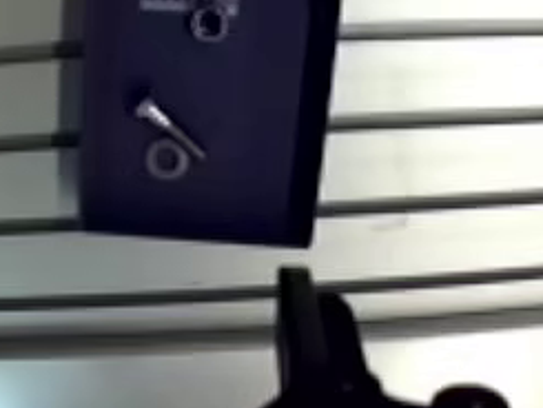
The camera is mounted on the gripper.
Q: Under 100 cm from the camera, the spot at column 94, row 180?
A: Yes
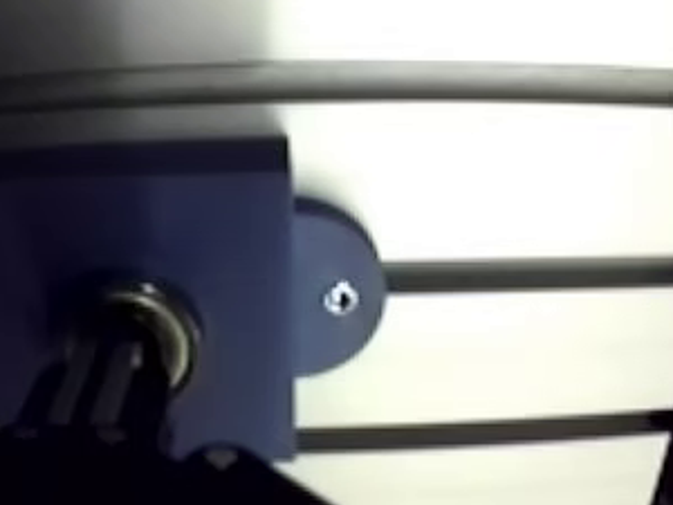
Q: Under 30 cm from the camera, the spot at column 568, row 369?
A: Yes
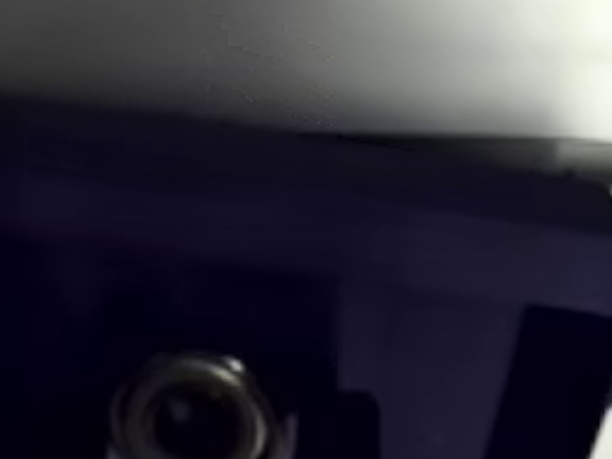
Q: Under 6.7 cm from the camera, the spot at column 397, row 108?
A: No
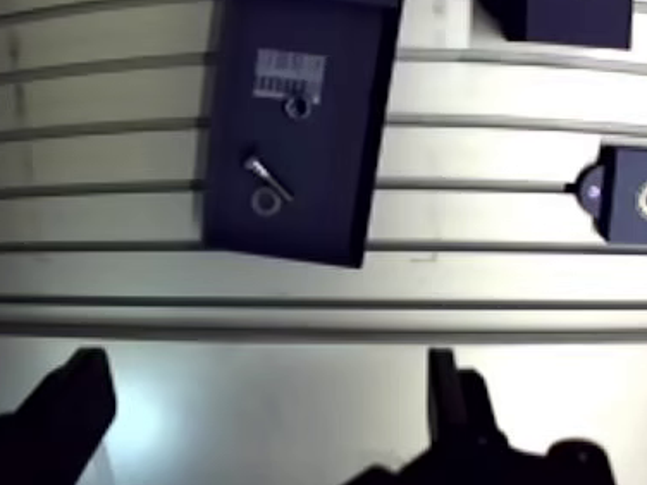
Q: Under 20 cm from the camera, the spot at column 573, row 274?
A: No
